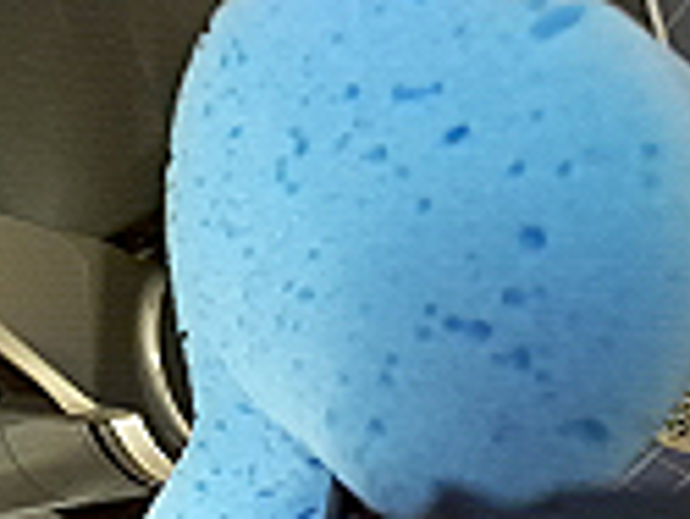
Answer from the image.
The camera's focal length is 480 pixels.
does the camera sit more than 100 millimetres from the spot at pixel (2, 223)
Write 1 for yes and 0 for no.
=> 1
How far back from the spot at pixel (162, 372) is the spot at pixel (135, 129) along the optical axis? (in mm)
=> around 91 millimetres
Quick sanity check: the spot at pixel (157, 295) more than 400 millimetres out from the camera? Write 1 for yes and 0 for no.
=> 0
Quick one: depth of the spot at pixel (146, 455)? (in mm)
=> around 204 millimetres
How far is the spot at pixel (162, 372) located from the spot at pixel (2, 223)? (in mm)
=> around 88 millimetres
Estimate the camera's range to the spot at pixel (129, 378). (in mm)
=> around 197 millimetres
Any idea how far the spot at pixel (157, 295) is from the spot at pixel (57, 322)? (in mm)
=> around 46 millimetres
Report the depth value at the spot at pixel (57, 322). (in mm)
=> around 181 millimetres
